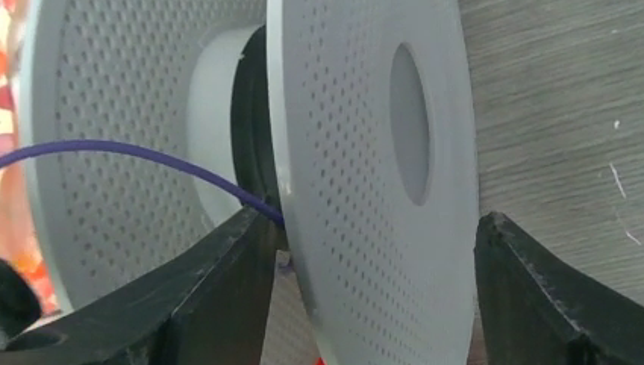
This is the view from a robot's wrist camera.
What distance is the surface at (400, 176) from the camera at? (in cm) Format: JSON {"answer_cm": 19.0}
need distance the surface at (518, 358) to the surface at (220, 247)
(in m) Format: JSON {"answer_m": 0.054}
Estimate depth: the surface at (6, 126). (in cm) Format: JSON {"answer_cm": 39.3}
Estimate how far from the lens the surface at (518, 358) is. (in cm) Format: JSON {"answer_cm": 9.9}
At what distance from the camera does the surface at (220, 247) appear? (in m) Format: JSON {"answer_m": 0.119}
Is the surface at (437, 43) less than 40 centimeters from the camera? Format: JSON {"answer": true}
